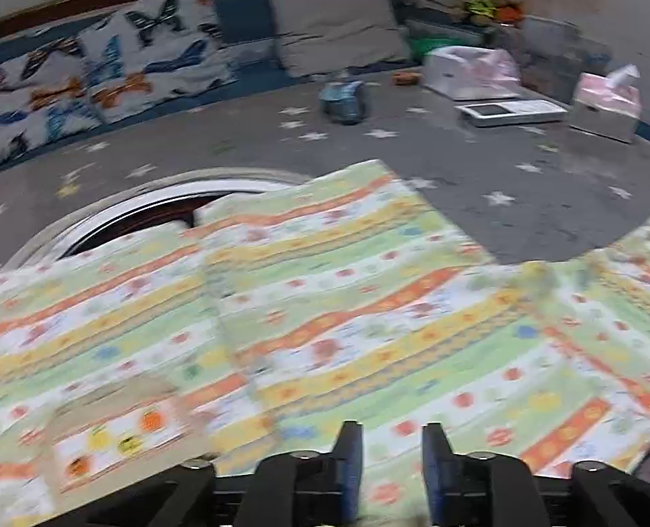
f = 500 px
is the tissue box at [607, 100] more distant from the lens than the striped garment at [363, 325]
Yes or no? Yes
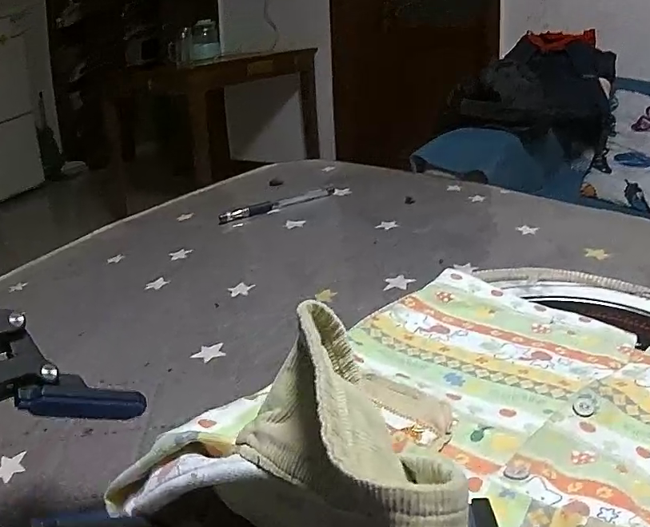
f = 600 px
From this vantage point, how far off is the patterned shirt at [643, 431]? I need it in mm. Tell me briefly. About 278 mm from the camera.
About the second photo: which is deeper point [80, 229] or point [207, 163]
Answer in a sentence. Point [80, 229] is further away.
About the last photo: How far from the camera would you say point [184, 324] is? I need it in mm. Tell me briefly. Looks like 450 mm.
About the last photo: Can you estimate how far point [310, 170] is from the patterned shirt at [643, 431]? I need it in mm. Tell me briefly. Best guess: 649 mm.
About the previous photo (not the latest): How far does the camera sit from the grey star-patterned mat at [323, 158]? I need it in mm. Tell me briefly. Around 468 mm.
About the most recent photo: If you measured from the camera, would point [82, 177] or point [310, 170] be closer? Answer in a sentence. Point [310, 170] is closer to the camera.
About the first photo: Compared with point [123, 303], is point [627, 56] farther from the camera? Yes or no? Yes
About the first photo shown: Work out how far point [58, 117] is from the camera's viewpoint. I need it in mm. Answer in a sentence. It's 1513 mm away.
